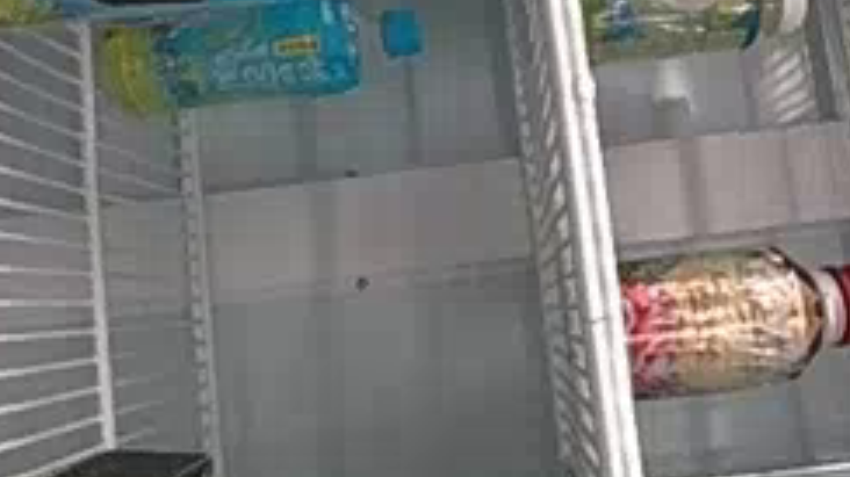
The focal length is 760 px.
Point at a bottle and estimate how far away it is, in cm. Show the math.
Location: (733, 318)
Edges: (748, 251), (760, 386)
Apparent span = √((760 - 748)² + (386 - 251)²) = 136 px
True span ≈ 6.2 cm
Depth = focal length · true span / apparent span = 760 · 6.2 / 136 = 34.6 cm
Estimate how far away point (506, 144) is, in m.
0.65
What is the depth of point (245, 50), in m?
0.48
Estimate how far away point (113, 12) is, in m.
0.37
